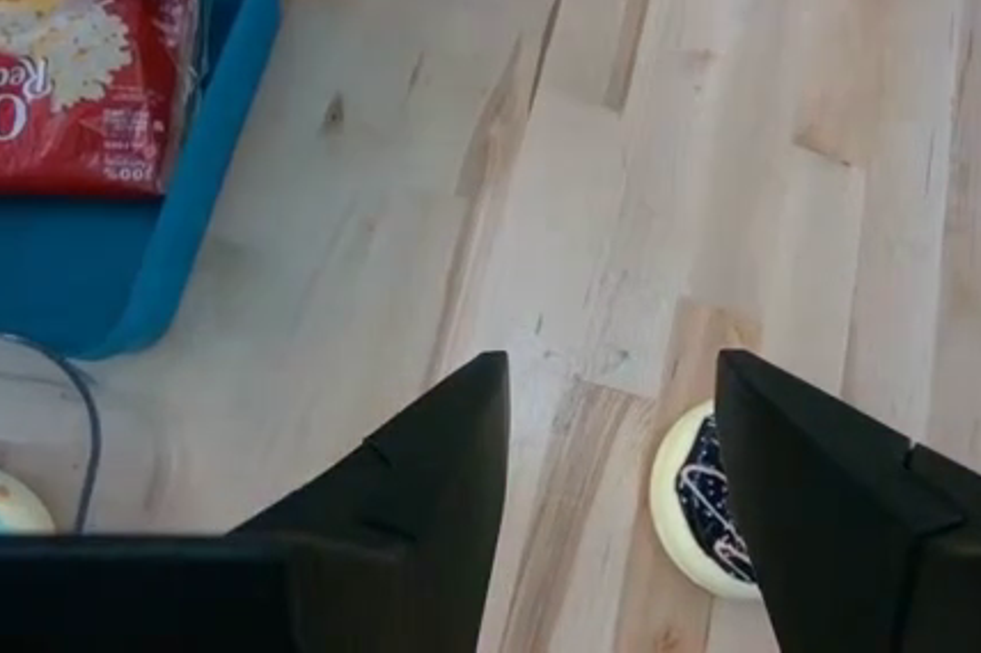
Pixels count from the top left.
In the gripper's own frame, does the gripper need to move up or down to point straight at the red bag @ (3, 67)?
Up

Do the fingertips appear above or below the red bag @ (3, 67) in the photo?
Below

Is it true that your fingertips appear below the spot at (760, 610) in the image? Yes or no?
No

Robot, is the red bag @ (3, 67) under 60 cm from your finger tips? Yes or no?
Yes

